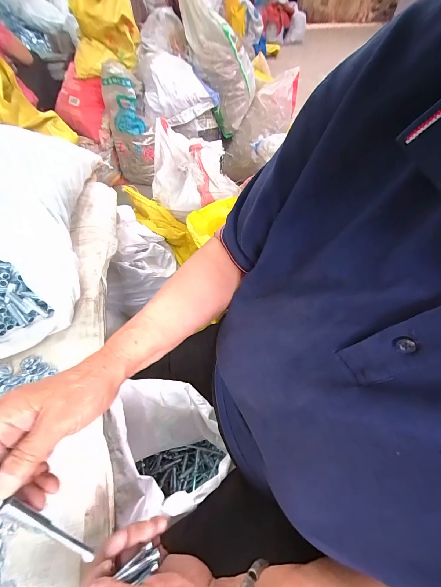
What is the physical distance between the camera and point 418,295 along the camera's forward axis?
154 millimetres

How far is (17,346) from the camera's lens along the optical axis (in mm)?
400

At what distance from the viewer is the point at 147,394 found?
0.515m

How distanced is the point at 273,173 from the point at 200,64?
60.09 inches

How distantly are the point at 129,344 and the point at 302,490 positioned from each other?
21.1cm

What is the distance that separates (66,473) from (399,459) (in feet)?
1.102

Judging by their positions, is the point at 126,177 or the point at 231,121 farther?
the point at 126,177

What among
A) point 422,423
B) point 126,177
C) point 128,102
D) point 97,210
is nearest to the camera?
point 422,423

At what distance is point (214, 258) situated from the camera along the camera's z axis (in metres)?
0.332

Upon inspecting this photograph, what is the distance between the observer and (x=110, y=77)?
1.174 m

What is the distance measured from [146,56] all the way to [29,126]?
0.686m

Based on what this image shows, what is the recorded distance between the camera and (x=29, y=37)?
150.2 centimetres

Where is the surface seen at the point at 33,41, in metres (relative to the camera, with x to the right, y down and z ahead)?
(-1.092, -1.469, 1.519)

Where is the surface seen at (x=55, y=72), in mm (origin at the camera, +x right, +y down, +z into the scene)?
(-979, -1310, 1544)

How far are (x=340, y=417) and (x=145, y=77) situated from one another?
1735 millimetres

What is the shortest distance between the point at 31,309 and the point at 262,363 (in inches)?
15.30

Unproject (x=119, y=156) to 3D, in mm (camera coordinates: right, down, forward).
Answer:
(-557, -755, 1434)

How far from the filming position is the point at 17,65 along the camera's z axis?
141.6 centimetres

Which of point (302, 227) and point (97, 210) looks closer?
point (302, 227)

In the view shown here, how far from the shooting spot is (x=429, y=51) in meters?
0.147

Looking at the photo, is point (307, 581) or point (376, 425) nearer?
point (376, 425)

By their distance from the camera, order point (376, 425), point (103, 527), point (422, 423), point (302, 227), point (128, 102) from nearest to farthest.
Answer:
point (422, 423), point (376, 425), point (302, 227), point (103, 527), point (128, 102)

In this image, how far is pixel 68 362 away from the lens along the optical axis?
39.0 centimetres
